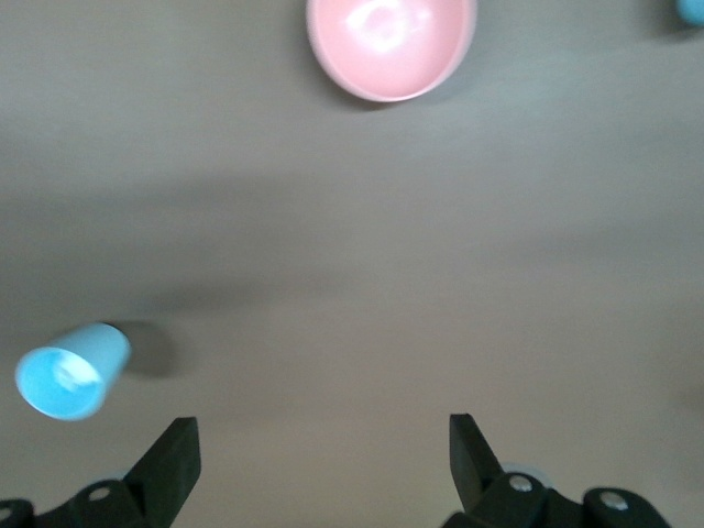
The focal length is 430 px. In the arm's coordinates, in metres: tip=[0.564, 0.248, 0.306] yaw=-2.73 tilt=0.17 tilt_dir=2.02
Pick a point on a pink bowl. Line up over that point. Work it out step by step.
Pink bowl: pixel (387, 50)
Spot straight below the gripper: (339, 240)
Offset right in the picture: about 0.049 m
Offset up in the picture: about 0.186 m
Picture right, in the arm's axes = (cos(yaw), sin(yaw)) = (cos(-2.73), sin(-2.73)) = (-0.916, -0.400)
Picture up, in the arm's axes = (-sin(yaw), cos(yaw)) = (0.400, -0.916)
Move = offset right * picture right + offset up * picture up = 0.049 * (-0.916, -0.400) + 0.186 * (0.400, -0.916) = (0.030, -0.190) m
Target = tip + move = (0.564, 0.248) + (0.030, -0.190) = (0.594, 0.058) m
Length of the move = sqrt(0.030^2 + (-0.190)^2) = 0.192 m
Already lined up (within 0.02 m)? 0.192 >= 0.02, so no
